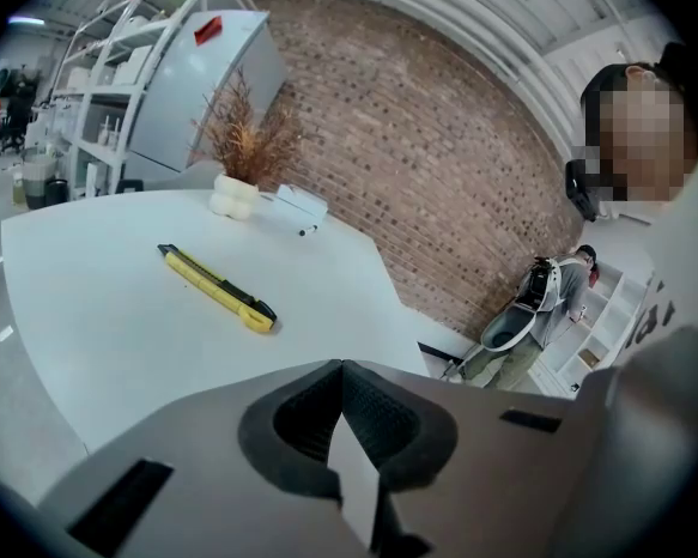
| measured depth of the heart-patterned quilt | no heart-patterned quilt in this image |
| camera proximity the spot at [467, 358] vs the spot at [402, 283] | the spot at [402, 283] |
| direct distance the spot at [393, 314]–the spot at [419, 258] | 1.181 metres |
| distance from camera to the yellow utility knife | 0.164 metres |
